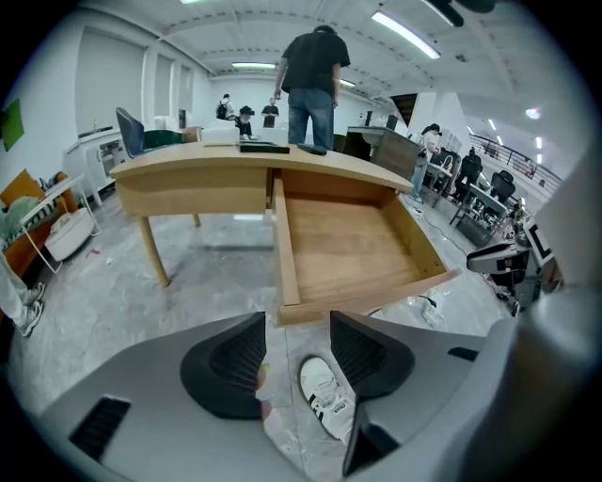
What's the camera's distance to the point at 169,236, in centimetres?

It's about 62.7 centimeters away.

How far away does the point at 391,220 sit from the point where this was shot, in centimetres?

I'd estimate 35.9 centimeters.

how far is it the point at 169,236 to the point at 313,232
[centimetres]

Around 82.1 centimeters, point to point.

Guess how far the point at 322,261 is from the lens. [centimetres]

Somewhere near 24.7 centimeters.

